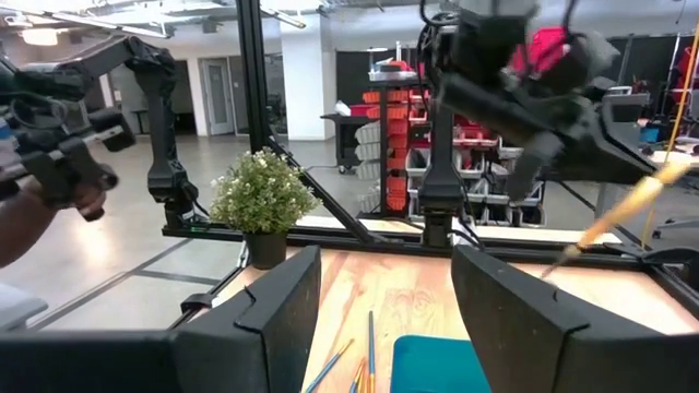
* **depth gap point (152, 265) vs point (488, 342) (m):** 2.39
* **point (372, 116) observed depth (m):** 2.69
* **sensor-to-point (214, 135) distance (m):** 5.36
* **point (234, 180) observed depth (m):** 0.60
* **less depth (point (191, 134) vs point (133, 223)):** point (133, 223)
